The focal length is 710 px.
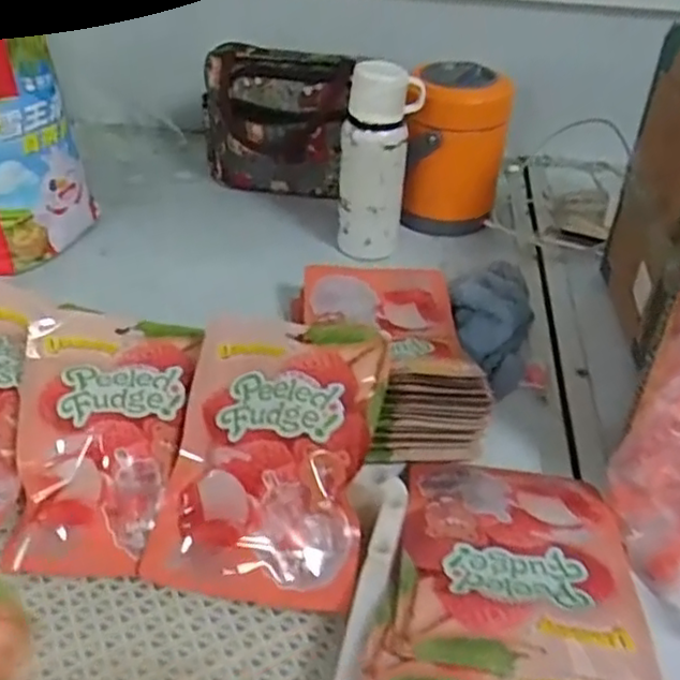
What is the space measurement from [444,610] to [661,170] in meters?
0.481

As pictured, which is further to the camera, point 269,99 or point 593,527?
point 269,99

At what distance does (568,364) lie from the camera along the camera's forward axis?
0.772 meters

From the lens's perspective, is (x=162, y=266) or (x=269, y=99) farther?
(x=269, y=99)

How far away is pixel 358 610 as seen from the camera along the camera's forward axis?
0.464 metres

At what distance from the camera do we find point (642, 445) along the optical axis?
575 millimetres

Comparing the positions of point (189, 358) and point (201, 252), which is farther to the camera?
point (201, 252)

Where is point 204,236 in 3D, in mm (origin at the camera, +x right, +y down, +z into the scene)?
(-183, -140, 959)

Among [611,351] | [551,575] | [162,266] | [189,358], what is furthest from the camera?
[162,266]

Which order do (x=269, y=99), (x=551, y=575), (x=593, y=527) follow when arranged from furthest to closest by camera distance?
(x=269, y=99), (x=593, y=527), (x=551, y=575)

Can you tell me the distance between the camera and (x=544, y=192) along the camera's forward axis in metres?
1.101

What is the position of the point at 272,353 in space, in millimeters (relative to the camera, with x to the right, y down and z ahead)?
(-54, 11, 576)

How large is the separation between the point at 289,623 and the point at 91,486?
0.176 metres

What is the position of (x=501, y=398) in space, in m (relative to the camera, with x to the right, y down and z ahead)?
(0.163, 0.059, 0.718)

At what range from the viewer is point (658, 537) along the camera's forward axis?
561 mm

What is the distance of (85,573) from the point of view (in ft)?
1.688

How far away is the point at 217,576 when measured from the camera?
0.511 metres

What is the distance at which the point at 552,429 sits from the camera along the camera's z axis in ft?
2.274

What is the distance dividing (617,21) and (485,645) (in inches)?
47.16

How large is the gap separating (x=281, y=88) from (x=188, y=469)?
0.647 meters

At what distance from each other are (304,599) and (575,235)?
0.658 metres

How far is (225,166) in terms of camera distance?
105.5 cm

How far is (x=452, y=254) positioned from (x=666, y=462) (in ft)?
1.413
